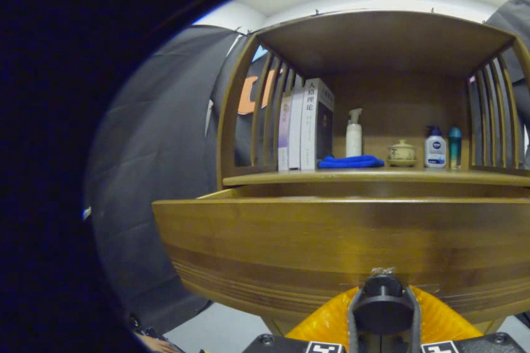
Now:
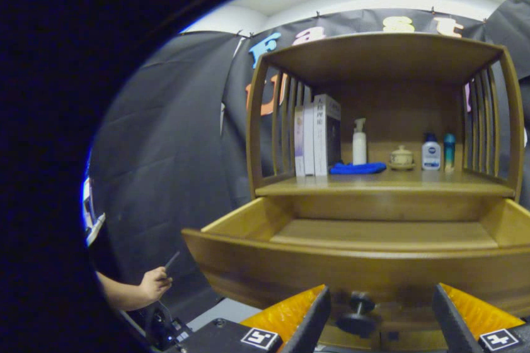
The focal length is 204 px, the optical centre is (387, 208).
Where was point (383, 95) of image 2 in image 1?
[384, 90]
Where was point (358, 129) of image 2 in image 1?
[353, 121]
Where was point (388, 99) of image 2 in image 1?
[389, 93]
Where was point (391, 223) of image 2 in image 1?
hidden
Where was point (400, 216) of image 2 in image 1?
hidden
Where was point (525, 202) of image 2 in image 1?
out of view
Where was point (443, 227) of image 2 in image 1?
hidden
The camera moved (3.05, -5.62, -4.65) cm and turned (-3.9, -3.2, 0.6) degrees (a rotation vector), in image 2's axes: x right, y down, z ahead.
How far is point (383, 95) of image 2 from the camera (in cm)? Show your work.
Same point in image 1: (384, 90)
Lens distortion: too large to triangulate
Depth ≈ 59.2 cm
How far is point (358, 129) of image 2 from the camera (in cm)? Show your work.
Same point in image 1: (353, 121)
Lens distortion: too large to triangulate
Depth ≈ 61.0 cm
